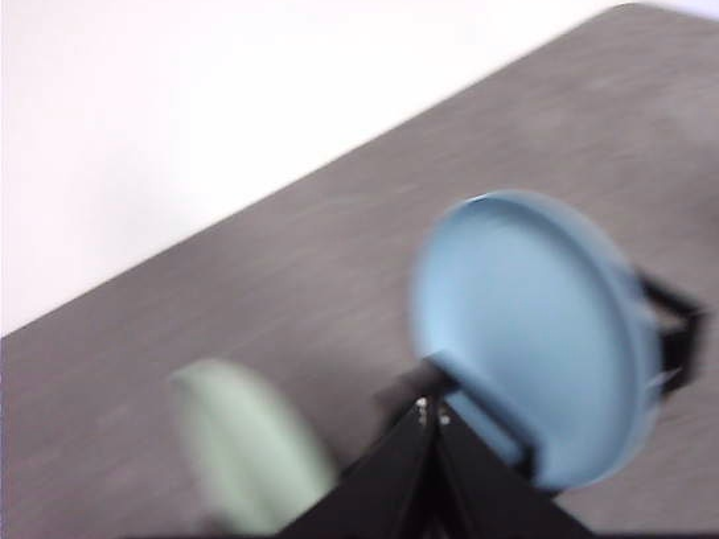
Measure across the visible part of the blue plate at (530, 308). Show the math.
Physical size ≈ 20.2 cm
Edge pixels: (444, 219), (642, 441)
Size in pixels = sqrt((642 - 444)^2 + (441 - 219)^2) = 297 px
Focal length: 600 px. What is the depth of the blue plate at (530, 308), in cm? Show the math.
Distance from the camera = focal length * physical size / size in pixels = 600 * 20.2 / 297 = 40.8 cm
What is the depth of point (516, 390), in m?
0.42
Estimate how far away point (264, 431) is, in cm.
32.5
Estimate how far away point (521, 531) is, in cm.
7.9
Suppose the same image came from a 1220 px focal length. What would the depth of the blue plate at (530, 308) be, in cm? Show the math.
Distance from the camera = focal length * physical size / size in pixels = 1220 * 20.2 / 297 = 83.0 cm
